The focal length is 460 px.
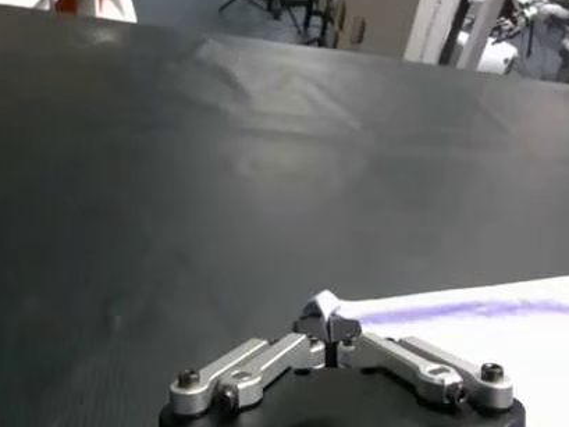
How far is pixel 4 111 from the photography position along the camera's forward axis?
1.086ft

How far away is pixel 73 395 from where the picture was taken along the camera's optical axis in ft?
0.607

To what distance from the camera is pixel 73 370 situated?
0.193m

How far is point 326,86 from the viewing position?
0.452 meters

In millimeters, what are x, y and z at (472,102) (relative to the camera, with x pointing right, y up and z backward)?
(206, 121, -489)

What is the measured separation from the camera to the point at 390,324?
0.264 metres

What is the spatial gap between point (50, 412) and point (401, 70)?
478 millimetres

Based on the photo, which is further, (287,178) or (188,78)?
(188,78)

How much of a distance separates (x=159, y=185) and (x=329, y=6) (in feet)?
6.602

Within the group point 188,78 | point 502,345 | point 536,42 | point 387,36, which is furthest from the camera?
point 536,42

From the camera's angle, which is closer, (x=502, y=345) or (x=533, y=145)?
(x=502, y=345)

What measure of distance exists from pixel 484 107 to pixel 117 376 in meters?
0.445

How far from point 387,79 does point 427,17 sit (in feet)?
2.813

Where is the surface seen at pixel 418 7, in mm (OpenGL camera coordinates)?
(356, 547, -1198)

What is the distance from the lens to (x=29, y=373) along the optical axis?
18.9cm

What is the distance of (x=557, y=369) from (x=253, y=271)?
18.4 centimetres

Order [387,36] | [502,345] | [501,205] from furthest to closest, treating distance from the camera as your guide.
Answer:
[387,36] → [501,205] → [502,345]

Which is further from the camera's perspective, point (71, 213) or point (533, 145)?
point (533, 145)

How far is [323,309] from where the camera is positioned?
0.232 metres

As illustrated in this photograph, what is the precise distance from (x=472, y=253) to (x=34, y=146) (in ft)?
0.970

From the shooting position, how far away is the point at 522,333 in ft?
0.879

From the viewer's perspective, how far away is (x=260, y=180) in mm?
318

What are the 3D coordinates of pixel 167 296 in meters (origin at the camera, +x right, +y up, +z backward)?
(-0.058, -0.042, -0.230)
